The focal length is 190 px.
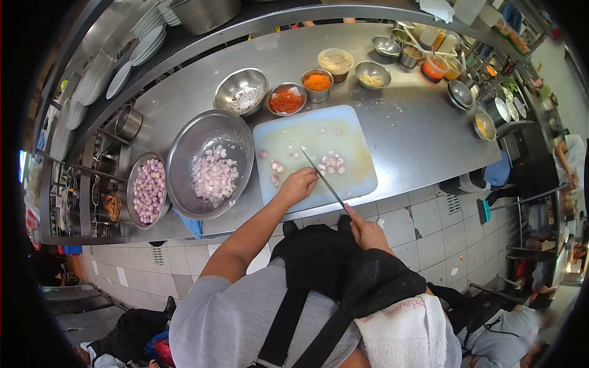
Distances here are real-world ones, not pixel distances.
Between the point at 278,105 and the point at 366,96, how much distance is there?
0.366 m

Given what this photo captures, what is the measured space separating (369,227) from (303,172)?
0.793 ft

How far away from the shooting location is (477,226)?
134.7cm

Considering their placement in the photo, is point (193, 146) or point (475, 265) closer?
point (193, 146)

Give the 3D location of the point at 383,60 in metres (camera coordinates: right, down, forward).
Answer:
(0.369, -0.621, 0.780)

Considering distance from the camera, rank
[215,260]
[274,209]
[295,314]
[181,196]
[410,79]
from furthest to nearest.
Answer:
1. [410,79]
2. [181,196]
3. [274,209]
4. [215,260]
5. [295,314]

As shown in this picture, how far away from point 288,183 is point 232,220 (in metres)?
0.280

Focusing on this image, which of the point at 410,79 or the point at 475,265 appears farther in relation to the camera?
the point at 475,265

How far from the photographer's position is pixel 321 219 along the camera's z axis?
1.453m

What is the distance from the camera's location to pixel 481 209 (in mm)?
1331

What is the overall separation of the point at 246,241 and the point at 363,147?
48.1 cm

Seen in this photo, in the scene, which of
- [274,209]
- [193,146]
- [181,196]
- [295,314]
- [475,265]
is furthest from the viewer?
[475,265]

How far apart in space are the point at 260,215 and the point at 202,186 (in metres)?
0.312

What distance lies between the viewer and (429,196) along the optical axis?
1432 mm

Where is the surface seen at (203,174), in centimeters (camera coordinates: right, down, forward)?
(-41.4, -2.3, 63.7)

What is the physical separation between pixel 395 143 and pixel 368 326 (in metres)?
0.656

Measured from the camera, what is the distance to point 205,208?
0.638 m

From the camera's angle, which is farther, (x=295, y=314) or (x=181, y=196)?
(x=181, y=196)

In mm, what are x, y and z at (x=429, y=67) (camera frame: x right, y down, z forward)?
(578, -560, 672)

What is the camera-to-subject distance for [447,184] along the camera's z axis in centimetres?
142.1

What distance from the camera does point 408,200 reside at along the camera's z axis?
1430 mm

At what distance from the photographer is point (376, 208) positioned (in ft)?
4.707

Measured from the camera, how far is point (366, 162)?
62.2 centimetres
